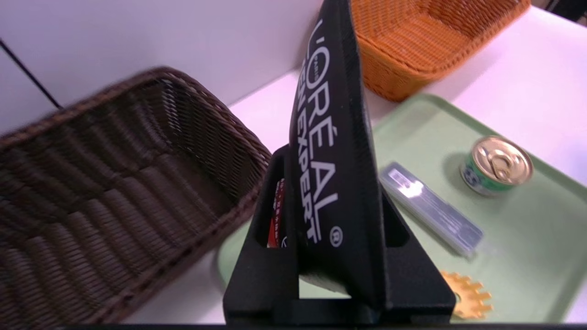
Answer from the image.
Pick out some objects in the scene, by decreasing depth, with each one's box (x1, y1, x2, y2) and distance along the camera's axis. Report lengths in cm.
- orange wicker basket: [351, 0, 531, 101], 50.1 cm
- small tin can: [460, 136, 533, 196], 33.3 cm
- dark brown wicker basket: [0, 68, 270, 330], 32.8 cm
- green tray: [218, 94, 587, 322], 30.9 cm
- yellow gear-shaped object: [441, 271, 493, 319], 27.4 cm

